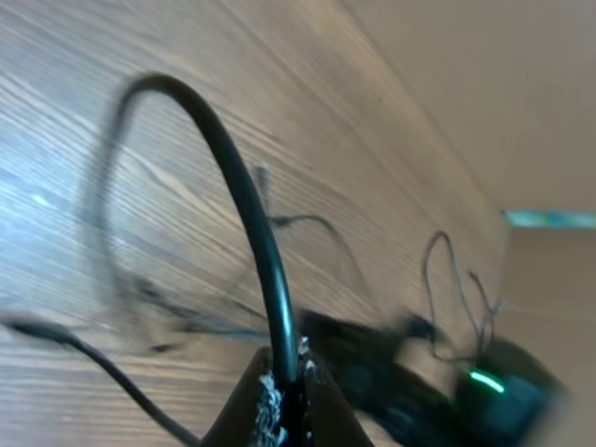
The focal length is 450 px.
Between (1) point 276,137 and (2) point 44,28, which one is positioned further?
(1) point 276,137

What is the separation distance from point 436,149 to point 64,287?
70.0 cm

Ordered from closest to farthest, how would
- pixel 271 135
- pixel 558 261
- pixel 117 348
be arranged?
pixel 117 348 → pixel 271 135 → pixel 558 261

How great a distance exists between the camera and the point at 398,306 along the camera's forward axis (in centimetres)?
77.3

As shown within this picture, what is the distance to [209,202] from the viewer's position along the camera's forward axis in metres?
0.500

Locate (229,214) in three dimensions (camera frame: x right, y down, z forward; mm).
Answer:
(-79, -11, 519)

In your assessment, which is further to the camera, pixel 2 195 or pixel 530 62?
pixel 530 62

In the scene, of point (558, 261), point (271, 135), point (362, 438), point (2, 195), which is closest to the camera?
point (362, 438)

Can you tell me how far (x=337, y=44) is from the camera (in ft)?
2.148

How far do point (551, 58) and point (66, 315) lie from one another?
70.3 cm

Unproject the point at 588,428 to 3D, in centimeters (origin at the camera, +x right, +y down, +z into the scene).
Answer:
(56.3, 39.7, 87.0)

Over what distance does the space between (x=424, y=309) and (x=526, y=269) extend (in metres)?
0.393

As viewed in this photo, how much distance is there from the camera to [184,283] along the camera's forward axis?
1.569 ft

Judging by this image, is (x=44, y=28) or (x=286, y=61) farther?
(x=286, y=61)

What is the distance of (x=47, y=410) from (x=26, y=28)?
12.83 inches

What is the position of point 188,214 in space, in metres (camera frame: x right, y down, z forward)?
(-0.118, -0.010, 0.481)

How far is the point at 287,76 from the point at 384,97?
222mm

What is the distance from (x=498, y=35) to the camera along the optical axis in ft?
2.086

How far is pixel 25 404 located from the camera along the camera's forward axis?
37.3 centimetres

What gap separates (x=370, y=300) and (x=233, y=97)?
38.1cm

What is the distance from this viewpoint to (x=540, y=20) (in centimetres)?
59.5

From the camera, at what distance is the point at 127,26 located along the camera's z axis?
0.430m

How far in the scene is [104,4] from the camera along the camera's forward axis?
1.357 ft
